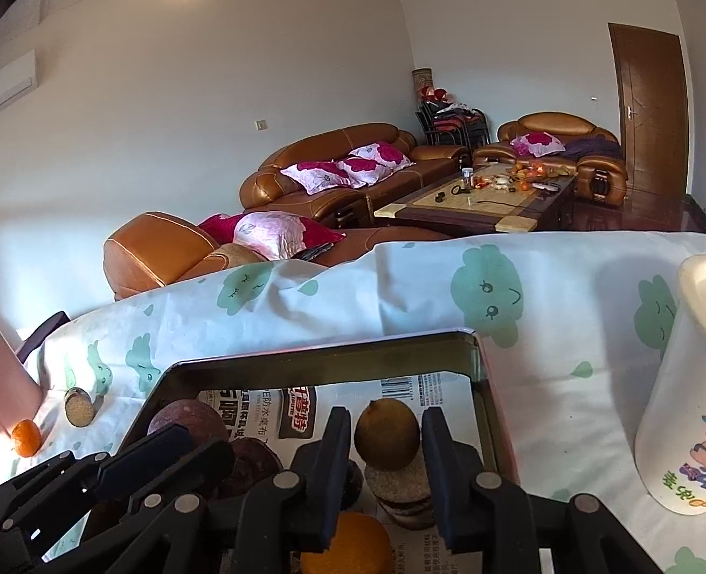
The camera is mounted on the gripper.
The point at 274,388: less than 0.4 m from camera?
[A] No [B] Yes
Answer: B
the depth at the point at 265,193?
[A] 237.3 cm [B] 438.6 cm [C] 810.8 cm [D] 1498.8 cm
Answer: A
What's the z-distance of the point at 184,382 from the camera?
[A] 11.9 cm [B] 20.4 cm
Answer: B
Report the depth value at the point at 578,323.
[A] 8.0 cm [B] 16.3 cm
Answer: B
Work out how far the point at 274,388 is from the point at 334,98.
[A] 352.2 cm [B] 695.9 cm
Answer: A
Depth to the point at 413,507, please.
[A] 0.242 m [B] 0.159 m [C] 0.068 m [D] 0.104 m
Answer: D
